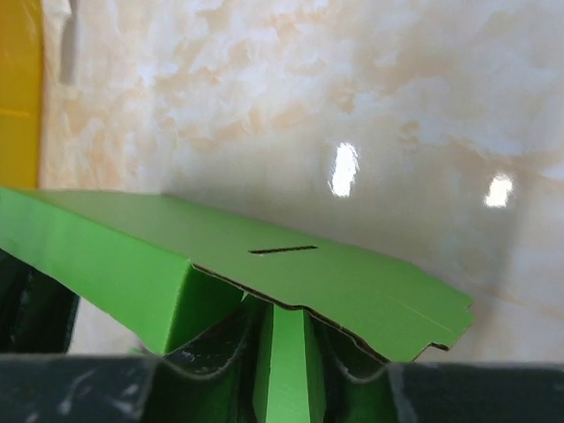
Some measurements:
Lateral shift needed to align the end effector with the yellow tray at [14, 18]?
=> From here, 0.190 metres left.
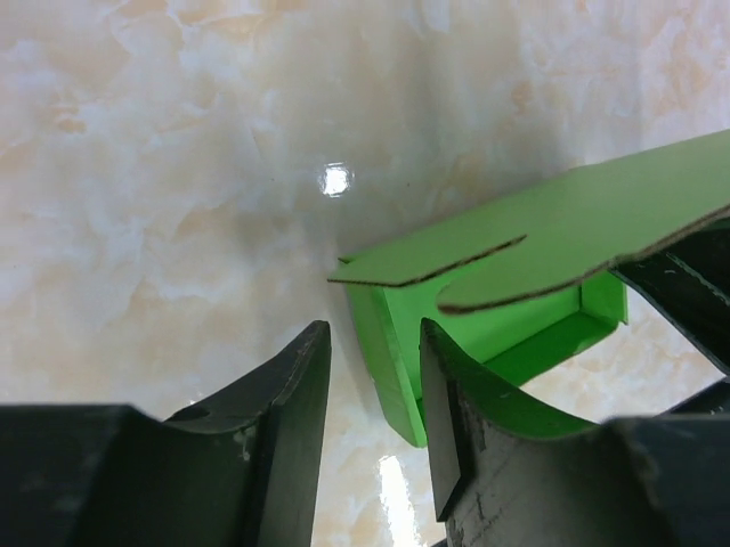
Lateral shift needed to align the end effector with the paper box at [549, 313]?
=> From here, 0.092 metres right.
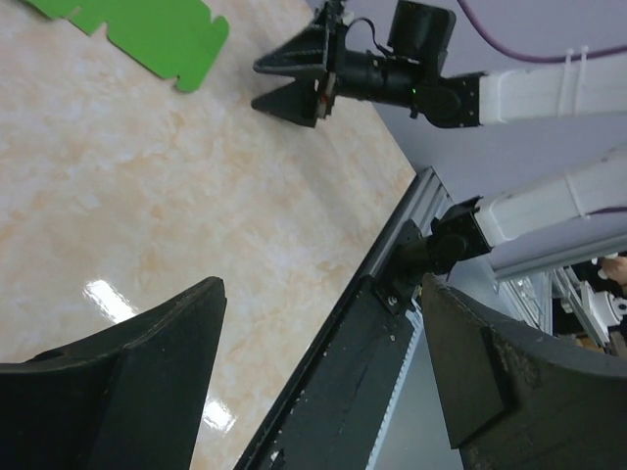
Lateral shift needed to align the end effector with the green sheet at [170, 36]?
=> From here, 0.172 metres left.
